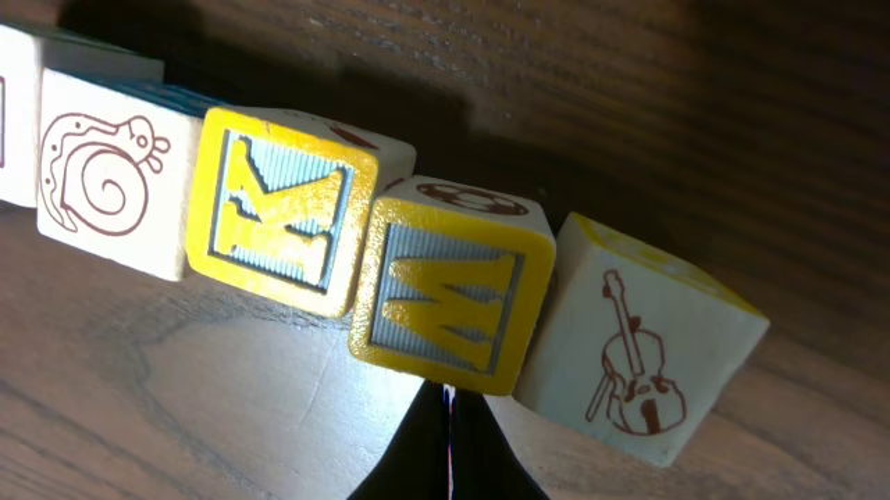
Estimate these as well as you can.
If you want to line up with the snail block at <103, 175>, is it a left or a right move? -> left
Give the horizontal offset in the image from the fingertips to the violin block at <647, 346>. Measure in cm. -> 3.3 right
